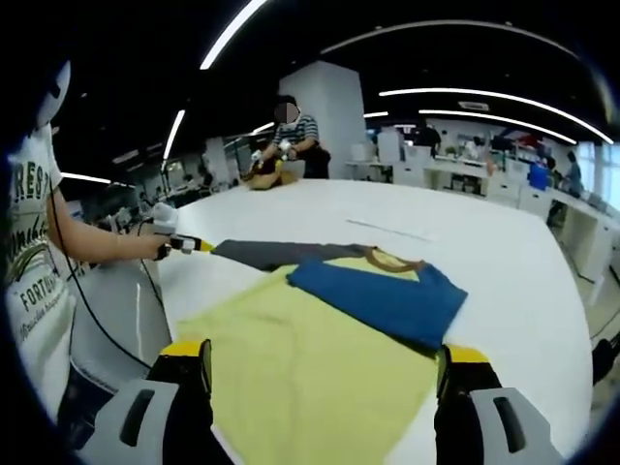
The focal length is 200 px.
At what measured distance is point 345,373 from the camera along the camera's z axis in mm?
211

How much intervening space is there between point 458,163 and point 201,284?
5190 mm

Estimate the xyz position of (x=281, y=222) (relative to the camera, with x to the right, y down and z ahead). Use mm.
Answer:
(-136, -96, 710)

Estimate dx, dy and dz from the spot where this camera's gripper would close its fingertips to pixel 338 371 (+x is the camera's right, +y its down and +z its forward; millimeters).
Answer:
(10, 90, 87)

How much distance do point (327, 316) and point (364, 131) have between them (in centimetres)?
358.3

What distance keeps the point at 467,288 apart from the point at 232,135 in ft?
19.42

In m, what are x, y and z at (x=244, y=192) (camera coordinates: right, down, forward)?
(-0.582, -0.441, 1.466)

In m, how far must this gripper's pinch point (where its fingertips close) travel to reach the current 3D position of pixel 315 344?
0.15

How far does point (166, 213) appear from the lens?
0.38m

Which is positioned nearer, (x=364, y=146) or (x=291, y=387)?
(x=291, y=387)

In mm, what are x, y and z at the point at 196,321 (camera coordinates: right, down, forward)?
(-223, 128, 305)

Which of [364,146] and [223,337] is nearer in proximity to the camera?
[223,337]

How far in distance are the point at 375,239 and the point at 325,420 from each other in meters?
0.43

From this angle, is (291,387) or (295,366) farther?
(295,366)

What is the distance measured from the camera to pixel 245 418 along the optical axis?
161mm

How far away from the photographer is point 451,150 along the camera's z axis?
13.096 feet

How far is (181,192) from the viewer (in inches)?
149.78

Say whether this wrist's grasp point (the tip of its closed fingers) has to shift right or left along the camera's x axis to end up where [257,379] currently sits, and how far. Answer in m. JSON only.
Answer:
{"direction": "left", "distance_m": 0.089}

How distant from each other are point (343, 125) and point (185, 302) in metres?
3.17

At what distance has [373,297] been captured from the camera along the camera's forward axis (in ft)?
1.03

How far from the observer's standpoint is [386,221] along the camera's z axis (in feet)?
2.00

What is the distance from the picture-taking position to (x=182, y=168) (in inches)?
159.40

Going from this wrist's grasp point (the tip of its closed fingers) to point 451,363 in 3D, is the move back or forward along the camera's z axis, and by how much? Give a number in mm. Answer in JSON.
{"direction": "back", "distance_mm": 57}

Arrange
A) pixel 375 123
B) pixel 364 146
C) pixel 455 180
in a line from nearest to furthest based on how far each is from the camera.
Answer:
pixel 364 146 < pixel 455 180 < pixel 375 123

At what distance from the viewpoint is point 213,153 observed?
448.1 centimetres

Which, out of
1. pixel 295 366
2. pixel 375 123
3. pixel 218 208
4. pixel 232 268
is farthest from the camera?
pixel 375 123

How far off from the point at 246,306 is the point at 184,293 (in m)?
0.18
